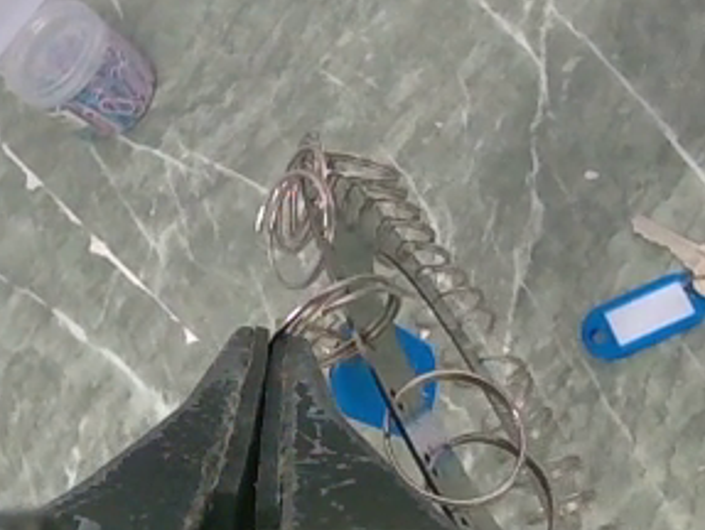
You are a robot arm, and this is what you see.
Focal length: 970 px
how far past the spot at pixel (544, 344) is the spot at pixel (303, 60), depth-wise
In inches, please. 4.1
Give the pixel coordinates of a blue tag. (652, 307)
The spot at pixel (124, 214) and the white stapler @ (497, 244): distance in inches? not in this picture
